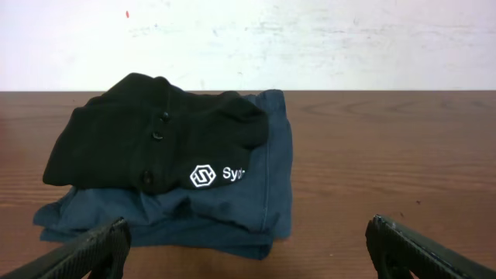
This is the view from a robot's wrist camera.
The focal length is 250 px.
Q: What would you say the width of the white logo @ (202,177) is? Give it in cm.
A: ~2.2 cm
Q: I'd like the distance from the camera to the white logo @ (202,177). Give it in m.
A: ~0.239 m
